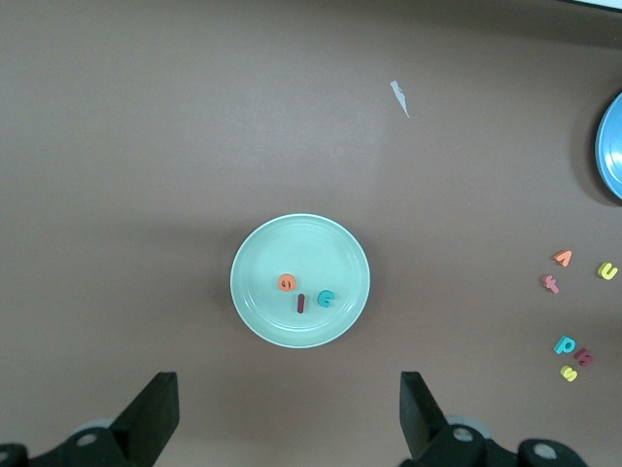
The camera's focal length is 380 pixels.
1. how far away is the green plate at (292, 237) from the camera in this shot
54.3 centimeters
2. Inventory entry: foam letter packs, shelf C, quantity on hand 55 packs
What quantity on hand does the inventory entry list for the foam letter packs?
55 packs
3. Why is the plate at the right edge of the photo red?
The plate at the right edge is actually blue, not red.
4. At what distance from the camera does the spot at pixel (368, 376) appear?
59.5 centimeters
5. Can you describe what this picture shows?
Seen from above, a light green plate holding a few small colourful letter-like pieces sits on a grey-brown surface, with more such pieces to the right, part of a blue plate at the edge, and dark gripper fingers at the bottom.
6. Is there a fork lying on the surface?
No, there is no fork in view.
